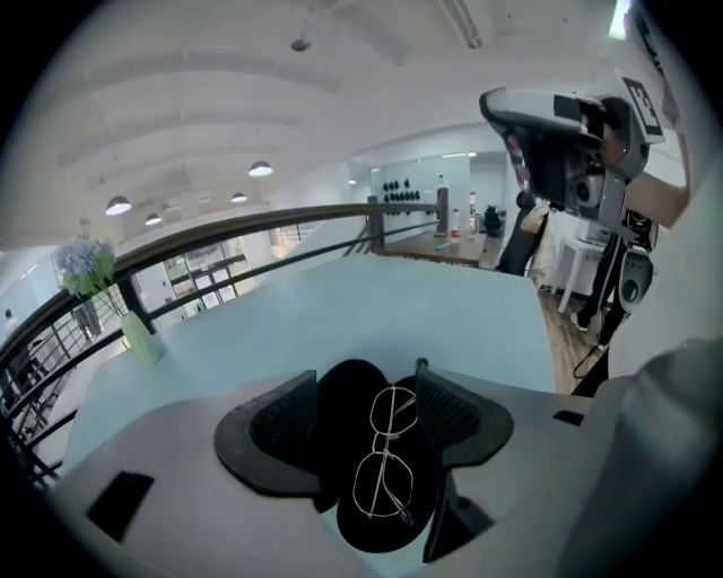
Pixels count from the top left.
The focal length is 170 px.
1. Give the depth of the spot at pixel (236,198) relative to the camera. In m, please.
4.790 m
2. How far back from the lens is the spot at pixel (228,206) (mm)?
4969 mm
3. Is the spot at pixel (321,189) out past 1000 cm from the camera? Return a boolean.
False
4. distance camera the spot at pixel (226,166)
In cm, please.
366.2 cm
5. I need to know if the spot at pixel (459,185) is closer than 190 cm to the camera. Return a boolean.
False
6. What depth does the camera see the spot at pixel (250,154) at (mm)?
3607 mm
